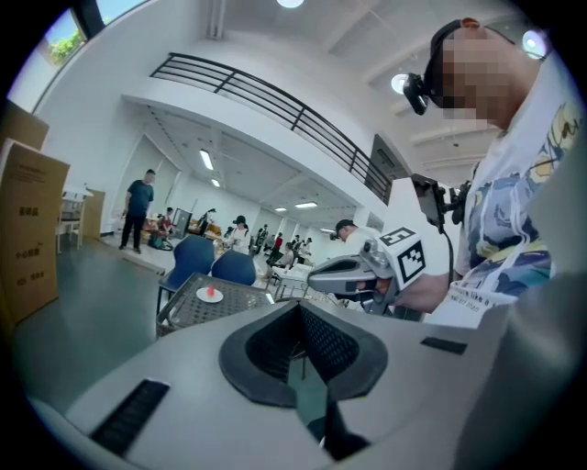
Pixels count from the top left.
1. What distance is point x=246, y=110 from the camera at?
1.7 metres
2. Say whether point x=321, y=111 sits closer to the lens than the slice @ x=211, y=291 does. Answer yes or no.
No
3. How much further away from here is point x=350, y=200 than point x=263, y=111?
0.9 metres
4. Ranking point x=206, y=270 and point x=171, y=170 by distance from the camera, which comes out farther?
Point x=171, y=170
